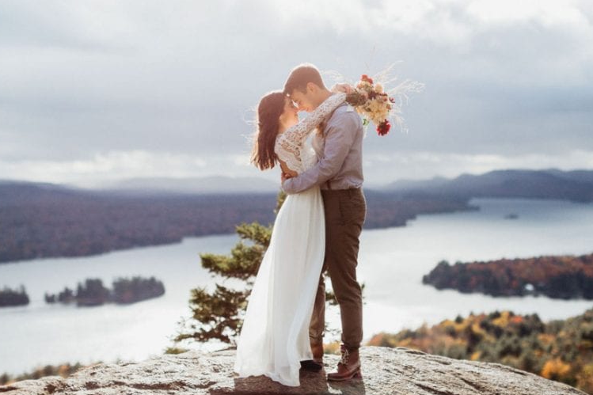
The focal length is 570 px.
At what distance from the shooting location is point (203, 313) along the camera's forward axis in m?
11.6

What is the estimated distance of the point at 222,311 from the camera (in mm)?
11554

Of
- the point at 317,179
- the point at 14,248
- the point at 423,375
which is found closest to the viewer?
the point at 317,179

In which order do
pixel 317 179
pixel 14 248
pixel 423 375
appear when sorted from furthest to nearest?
pixel 14 248 → pixel 423 375 → pixel 317 179

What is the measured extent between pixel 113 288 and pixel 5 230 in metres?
17.1

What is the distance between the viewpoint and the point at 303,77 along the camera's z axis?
5.07m

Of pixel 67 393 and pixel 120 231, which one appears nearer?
pixel 67 393

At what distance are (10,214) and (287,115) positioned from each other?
2240 inches

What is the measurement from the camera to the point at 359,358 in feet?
17.6

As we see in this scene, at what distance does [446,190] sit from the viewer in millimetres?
49119

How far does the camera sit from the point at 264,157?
528 cm

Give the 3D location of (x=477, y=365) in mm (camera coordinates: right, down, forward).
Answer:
(2210, 2043, 6940)

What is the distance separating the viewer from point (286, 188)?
16.6 feet

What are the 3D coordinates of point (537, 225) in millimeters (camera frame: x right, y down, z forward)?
(18725, 2205, 43843)

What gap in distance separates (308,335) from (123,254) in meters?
47.8

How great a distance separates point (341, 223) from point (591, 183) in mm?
37947

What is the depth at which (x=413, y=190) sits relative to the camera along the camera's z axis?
49.5 meters

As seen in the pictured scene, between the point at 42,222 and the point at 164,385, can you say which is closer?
the point at 164,385

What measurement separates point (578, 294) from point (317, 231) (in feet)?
92.4

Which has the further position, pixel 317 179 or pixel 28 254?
pixel 28 254

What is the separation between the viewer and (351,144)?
4924 mm

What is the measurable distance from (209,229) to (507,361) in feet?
91.2

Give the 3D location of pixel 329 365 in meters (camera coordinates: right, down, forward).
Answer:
(0.35, 1.74, 5.94)
